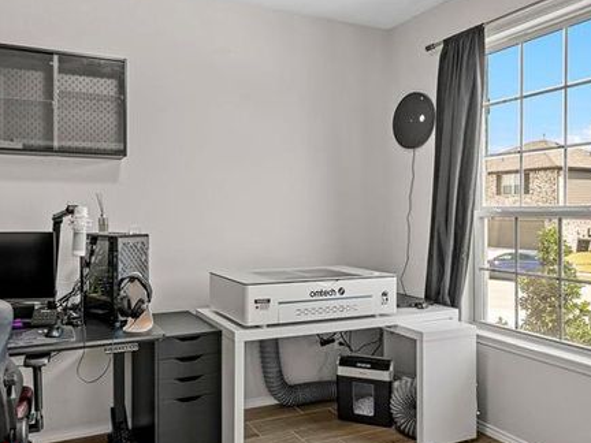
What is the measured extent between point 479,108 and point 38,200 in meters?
2.50

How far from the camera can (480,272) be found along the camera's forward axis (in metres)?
3.26

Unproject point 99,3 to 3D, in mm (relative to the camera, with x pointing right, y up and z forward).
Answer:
(-1122, 1234, 2819)

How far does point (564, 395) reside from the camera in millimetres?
2651

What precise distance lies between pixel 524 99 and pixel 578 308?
1.16 m

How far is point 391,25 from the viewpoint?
149 inches

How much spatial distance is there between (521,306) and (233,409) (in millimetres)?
1702

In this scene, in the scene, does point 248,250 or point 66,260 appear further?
point 248,250

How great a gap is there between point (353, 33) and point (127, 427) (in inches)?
115

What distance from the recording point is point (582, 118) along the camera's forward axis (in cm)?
275

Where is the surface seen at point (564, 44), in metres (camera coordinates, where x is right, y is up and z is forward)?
(1.37, 0.92, 2.85)

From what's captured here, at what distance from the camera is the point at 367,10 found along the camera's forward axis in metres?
3.47

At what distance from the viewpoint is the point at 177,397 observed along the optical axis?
2.46 metres

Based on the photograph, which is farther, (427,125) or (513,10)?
(427,125)

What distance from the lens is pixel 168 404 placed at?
244cm

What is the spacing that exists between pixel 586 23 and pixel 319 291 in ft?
6.20

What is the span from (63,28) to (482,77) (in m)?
2.37

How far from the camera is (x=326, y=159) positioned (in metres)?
3.63

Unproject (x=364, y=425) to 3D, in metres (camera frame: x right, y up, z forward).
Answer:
(0.38, -1.21, 3.14)

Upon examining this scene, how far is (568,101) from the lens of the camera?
9.25 feet
